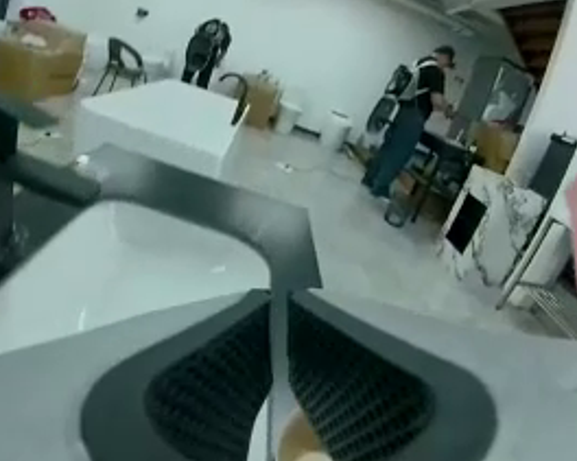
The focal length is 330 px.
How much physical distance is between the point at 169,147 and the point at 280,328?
3.855 feet

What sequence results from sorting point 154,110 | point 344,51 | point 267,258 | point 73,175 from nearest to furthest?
point 73,175 < point 267,258 < point 154,110 < point 344,51

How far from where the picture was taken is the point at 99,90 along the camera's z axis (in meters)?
3.124

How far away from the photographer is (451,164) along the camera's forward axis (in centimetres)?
331.1

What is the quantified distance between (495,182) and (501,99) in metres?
2.012

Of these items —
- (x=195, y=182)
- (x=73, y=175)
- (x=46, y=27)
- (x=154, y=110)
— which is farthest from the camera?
(x=46, y=27)

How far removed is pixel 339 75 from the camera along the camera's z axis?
14.759 ft

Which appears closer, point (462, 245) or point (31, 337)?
point (31, 337)

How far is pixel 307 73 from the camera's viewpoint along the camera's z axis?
175.44 inches

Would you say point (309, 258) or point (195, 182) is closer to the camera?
point (309, 258)

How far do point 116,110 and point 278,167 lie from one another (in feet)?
6.633

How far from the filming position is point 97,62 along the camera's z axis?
11.559ft

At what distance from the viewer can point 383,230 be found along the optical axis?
281.3 centimetres

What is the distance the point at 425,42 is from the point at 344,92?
1540mm

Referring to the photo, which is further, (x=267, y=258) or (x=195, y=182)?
(x=195, y=182)

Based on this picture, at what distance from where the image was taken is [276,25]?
4070mm

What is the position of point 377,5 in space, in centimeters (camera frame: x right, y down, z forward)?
(137.7, -324.1, 399.9)

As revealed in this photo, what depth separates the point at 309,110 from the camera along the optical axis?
4751mm

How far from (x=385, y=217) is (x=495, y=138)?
4.474 ft

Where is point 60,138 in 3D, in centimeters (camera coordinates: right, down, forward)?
(-164.8, -56.8, 200.9)

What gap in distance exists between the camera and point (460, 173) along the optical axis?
11.090 feet

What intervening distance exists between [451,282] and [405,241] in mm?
529

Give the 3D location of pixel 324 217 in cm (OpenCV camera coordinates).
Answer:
(28.9, -10.0, 267.4)
